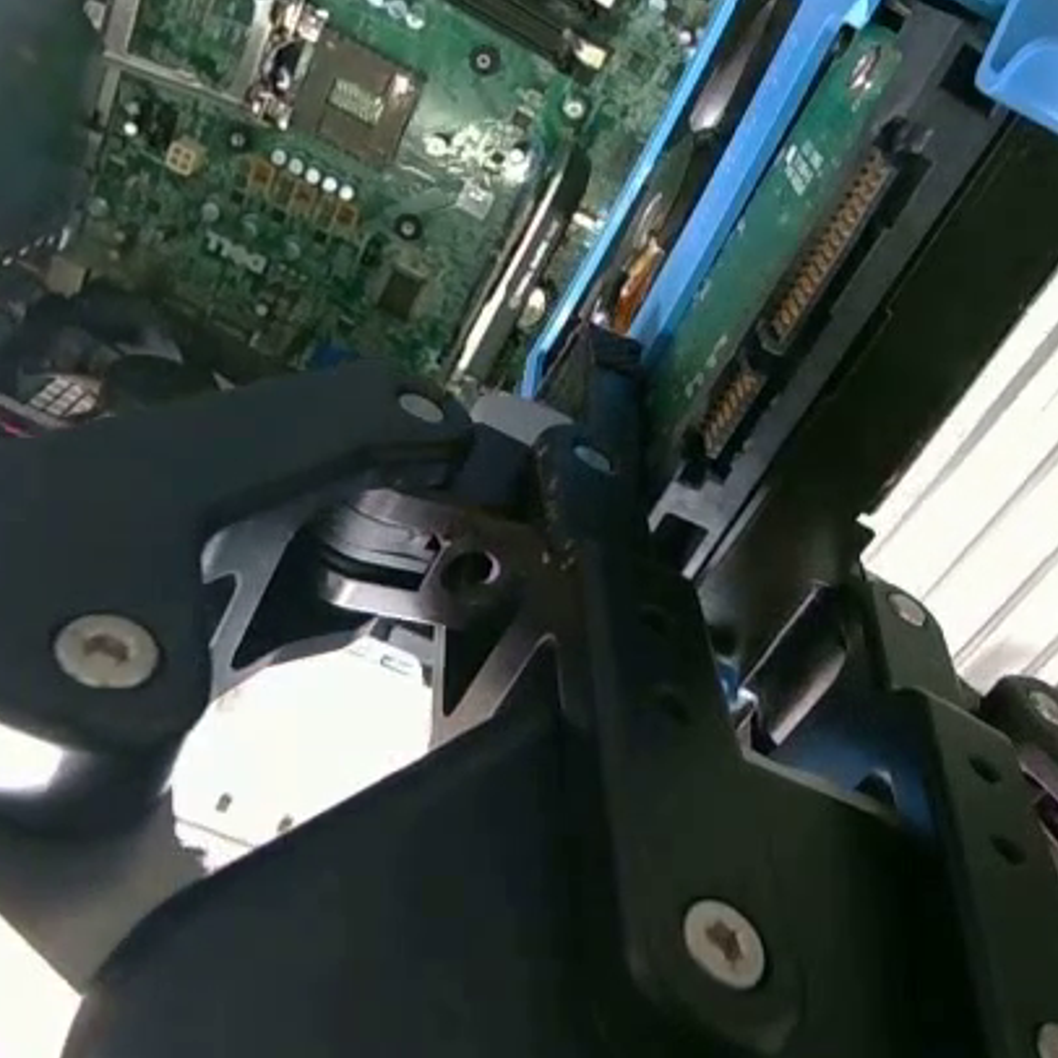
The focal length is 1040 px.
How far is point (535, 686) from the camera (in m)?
0.092
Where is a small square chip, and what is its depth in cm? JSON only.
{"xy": [360, 97], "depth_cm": 40.3}
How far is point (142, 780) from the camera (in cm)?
6.5
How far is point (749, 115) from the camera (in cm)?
15.3
